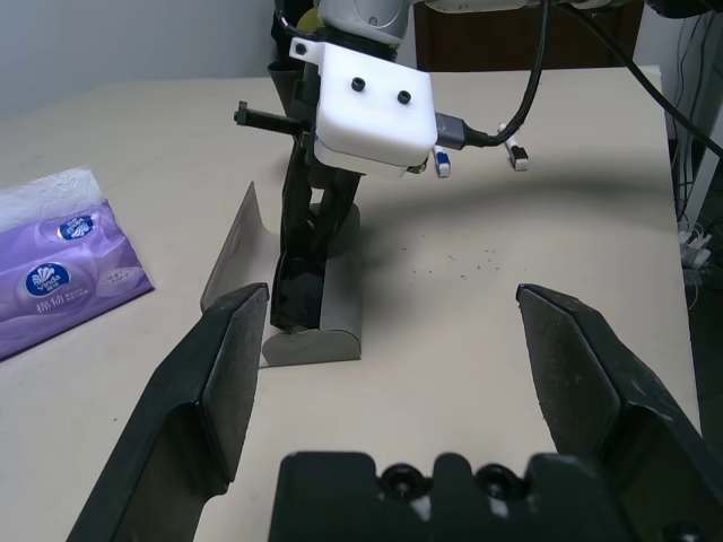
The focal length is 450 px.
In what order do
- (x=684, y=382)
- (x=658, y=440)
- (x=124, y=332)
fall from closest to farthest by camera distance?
(x=658, y=440), (x=684, y=382), (x=124, y=332)

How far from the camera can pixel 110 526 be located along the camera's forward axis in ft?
0.20

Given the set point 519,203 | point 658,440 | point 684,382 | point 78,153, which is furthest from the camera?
point 78,153

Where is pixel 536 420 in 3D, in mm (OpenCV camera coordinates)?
(83, 70, 210)

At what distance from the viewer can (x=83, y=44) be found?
1.52 m

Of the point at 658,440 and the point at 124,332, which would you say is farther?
the point at 124,332

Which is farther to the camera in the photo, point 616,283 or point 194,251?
point 194,251

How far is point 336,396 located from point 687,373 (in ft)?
0.58

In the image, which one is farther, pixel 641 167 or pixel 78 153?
pixel 78 153

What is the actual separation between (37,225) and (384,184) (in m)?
0.28

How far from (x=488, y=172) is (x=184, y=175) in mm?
351

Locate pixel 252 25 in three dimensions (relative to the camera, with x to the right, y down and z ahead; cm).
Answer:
(-55.0, -126.0, 223.1)

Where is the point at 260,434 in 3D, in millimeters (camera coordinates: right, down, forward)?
(-52, 83, 228)

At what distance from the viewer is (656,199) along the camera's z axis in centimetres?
34.3

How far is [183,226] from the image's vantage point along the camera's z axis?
1.395 feet

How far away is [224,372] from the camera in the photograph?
0.302 feet

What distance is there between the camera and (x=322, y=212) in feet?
0.89

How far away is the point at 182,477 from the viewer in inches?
3.16

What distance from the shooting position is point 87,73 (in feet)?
5.08

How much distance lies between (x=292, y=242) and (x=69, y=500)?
6.98 inches

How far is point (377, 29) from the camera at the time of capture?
21.4cm

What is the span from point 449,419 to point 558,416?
0.421 feet

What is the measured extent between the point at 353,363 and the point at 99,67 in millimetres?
1804
